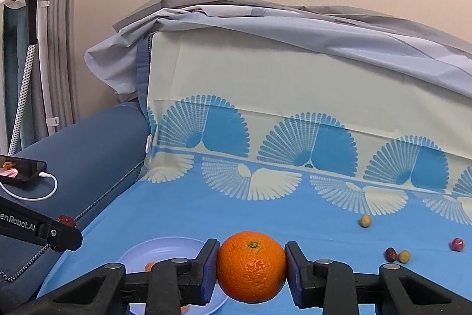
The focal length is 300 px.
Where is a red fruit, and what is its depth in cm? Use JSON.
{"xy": [387, 255], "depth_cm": 56.3}
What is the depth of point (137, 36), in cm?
80.7
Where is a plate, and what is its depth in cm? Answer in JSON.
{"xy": [159, 249], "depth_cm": 53.3}
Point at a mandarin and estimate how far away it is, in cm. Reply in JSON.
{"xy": [251, 262], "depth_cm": 12.4}
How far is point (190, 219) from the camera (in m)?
0.657
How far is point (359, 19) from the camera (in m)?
0.790
